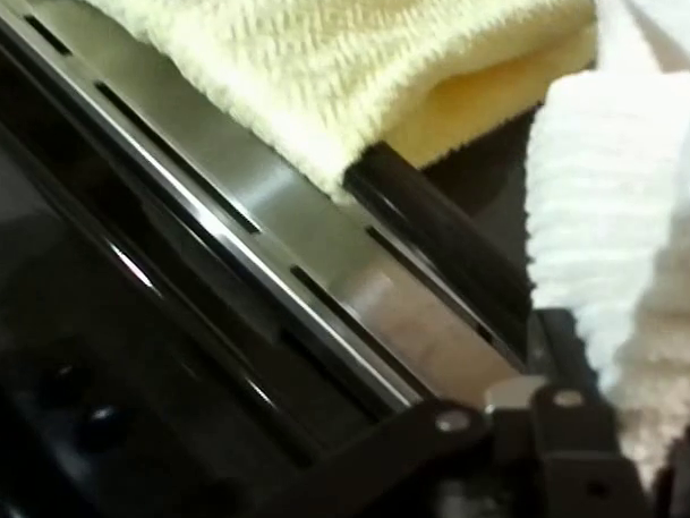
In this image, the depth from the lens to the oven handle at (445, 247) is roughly 34.8 cm.
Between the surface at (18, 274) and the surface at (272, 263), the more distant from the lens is the surface at (18, 274).
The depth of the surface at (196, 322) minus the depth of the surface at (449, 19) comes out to -7.0 cm.
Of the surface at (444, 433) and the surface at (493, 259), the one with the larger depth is the surface at (493, 259).
